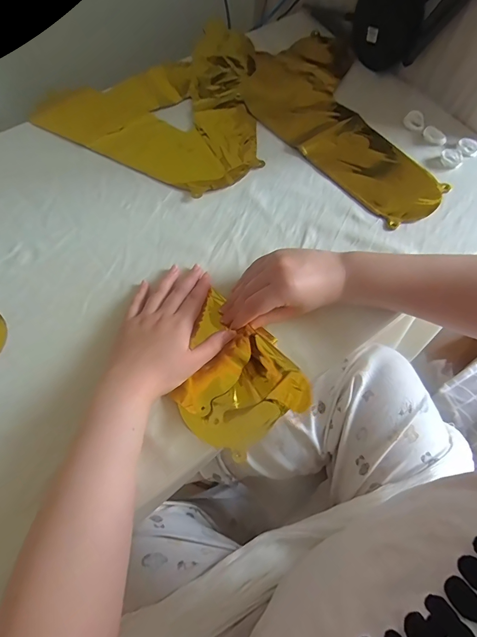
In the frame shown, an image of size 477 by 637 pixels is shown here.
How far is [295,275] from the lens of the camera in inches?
14.11

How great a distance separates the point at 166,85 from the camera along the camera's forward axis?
58.2 centimetres

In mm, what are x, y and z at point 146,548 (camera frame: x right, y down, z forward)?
(-135, 336, 518)

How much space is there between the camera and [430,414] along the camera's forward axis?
0.541 meters

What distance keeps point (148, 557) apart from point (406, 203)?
623 millimetres

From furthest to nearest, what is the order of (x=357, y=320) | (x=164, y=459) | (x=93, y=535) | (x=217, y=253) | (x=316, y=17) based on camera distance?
(x=316, y=17) > (x=217, y=253) > (x=357, y=320) > (x=164, y=459) > (x=93, y=535)

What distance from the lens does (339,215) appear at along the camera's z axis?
0.478m

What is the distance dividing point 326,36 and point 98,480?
79.7 cm

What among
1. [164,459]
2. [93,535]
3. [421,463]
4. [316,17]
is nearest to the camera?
[93,535]

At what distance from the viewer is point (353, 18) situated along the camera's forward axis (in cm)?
59.5

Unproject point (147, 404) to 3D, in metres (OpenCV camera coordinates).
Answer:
(-0.087, 0.082, 0.340)

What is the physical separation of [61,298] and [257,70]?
0.494 meters

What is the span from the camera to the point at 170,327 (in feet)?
1.230

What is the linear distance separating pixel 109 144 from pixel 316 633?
0.614 meters

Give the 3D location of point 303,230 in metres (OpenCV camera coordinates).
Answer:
(0.086, -0.116, 0.470)

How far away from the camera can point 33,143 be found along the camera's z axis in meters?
0.525

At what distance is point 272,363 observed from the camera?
1.206 feet

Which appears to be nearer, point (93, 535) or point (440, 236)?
point (93, 535)

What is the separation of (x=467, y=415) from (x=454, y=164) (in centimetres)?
48.3

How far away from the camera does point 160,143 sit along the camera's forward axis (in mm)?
528

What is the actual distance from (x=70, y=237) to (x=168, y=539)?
456mm

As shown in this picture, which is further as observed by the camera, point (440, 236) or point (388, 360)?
point (388, 360)
